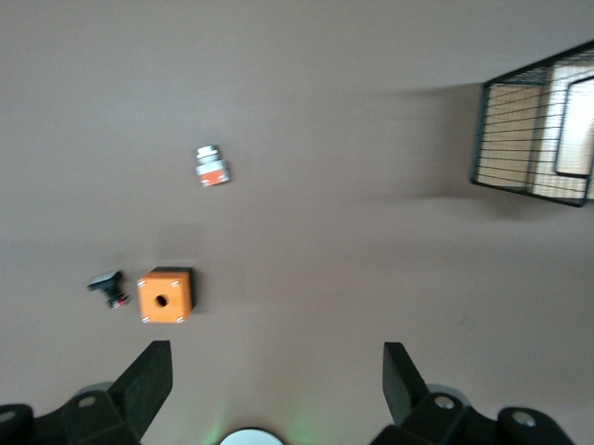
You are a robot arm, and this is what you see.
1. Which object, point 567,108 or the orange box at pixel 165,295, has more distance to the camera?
The orange box at pixel 165,295
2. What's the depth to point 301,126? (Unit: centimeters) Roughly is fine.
58 cm
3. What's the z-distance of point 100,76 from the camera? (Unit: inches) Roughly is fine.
23 in
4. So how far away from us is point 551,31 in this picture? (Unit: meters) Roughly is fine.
0.53 m
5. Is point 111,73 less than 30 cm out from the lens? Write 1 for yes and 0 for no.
0
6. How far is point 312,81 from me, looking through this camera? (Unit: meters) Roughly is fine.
0.56 m
